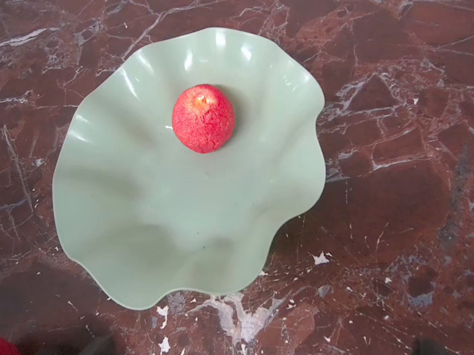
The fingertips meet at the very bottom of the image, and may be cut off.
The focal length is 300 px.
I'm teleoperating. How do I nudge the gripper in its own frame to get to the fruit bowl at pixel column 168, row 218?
8.3 cm left, 7.0 cm down, 17.6 cm forward
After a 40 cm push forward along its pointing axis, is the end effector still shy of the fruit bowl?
no
